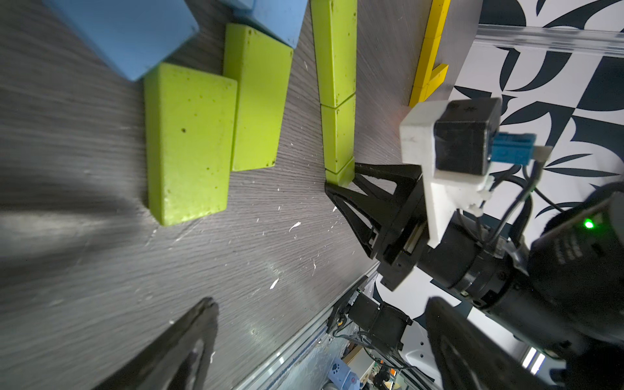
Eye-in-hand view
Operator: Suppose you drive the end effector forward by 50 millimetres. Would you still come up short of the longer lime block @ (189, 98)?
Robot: no
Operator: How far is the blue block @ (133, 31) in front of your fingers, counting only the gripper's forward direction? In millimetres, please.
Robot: 12 millimetres.
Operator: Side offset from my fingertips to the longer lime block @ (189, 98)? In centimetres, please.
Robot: Probably 4.7 centimetres to the left.
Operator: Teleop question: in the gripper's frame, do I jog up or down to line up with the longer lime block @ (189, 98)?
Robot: It's up.
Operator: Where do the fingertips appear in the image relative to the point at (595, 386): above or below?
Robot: In the image, the fingertips are above the point at (595, 386).
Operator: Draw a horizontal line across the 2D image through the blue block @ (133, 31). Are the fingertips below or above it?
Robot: The fingertips appear below the blue block @ (133, 31) in the 2D image.
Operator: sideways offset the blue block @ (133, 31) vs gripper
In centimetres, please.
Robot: Roughly 5.3 centimetres to the left.
